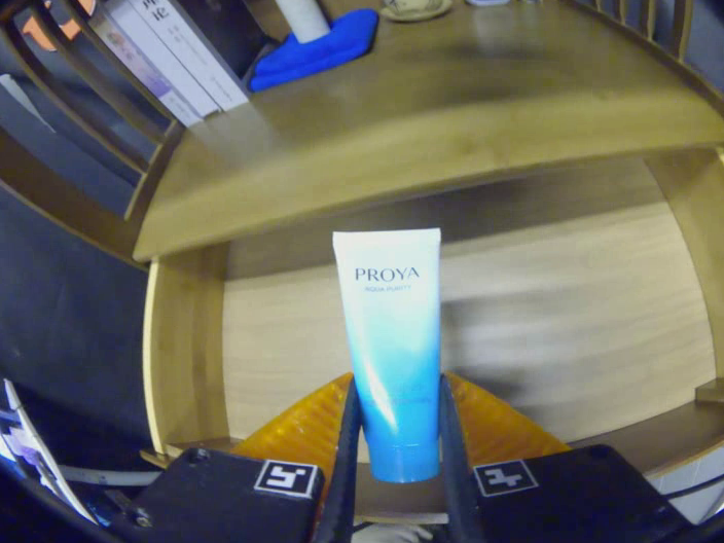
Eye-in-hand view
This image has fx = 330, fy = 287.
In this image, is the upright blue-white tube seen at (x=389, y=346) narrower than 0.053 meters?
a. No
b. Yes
b
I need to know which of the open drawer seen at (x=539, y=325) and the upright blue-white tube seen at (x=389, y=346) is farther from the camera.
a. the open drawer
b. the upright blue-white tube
a
